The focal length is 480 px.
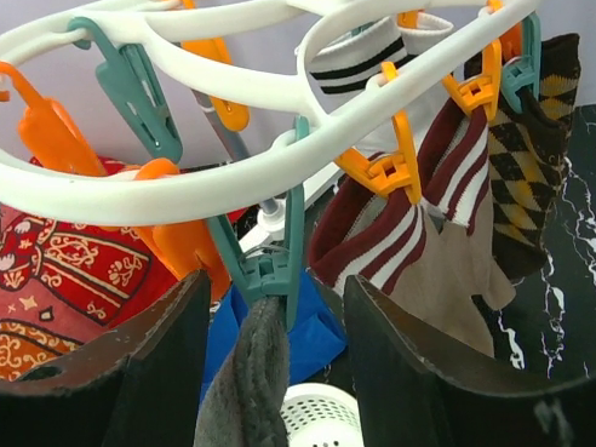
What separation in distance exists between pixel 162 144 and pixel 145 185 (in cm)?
9.2

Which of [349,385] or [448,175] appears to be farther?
[349,385]

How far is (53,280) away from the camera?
59.2 cm

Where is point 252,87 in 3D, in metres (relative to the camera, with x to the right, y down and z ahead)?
(-0.014, -0.042, 0.145)

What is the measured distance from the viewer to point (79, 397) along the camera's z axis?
2.14 inches

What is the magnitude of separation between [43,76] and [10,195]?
0.669m

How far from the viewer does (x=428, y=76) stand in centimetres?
15.9

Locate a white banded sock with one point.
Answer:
[364,53]

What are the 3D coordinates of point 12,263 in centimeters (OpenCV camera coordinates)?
(-37.6, 5.3, 60.4)

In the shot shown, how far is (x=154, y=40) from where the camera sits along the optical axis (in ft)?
0.541

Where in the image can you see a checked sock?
[533, 158]

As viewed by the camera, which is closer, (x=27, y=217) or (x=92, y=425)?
(x=92, y=425)

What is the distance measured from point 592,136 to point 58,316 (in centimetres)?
73.8

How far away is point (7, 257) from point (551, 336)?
0.676 m

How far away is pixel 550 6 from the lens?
1.816 ft

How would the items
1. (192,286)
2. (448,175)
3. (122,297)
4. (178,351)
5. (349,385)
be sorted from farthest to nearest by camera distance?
1. (122,297)
2. (349,385)
3. (448,175)
4. (192,286)
5. (178,351)

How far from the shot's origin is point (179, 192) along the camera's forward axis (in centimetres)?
10.9

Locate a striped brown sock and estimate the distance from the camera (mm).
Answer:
(400,230), 191 mm

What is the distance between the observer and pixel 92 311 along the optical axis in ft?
1.988

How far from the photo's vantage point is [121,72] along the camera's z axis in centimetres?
17.6

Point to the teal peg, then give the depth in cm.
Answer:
(270, 267), 15.5 cm
